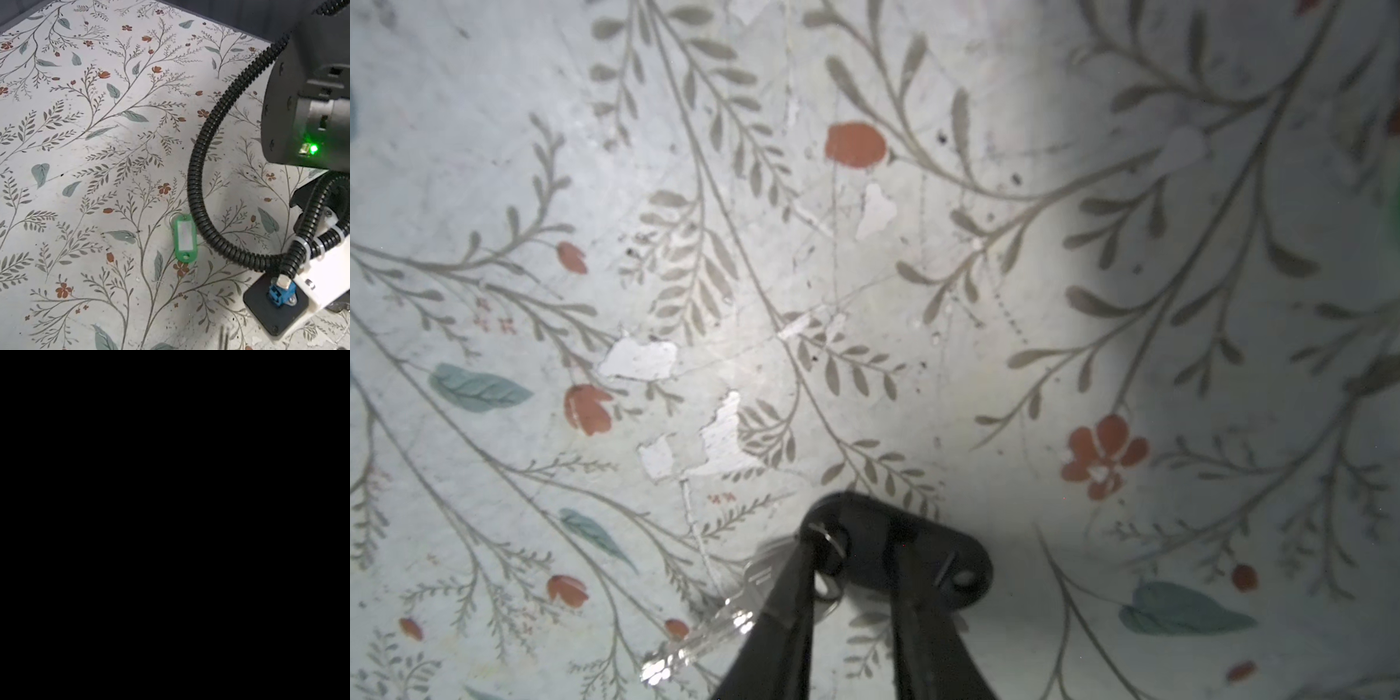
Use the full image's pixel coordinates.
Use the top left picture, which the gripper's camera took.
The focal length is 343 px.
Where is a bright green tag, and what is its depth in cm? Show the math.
Pixel: (183, 238)
Edges: (183, 215), (188, 263)
Apparent size = √((188 - 183)² + (263 - 215)²) = 48 px
Physical size ≈ 4.7 cm
Distance = focal length × physical size / apparent size = 343 × 4.7 / 48 = 33.6 cm
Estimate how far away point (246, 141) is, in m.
0.438
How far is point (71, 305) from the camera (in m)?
0.298
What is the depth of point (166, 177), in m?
0.389
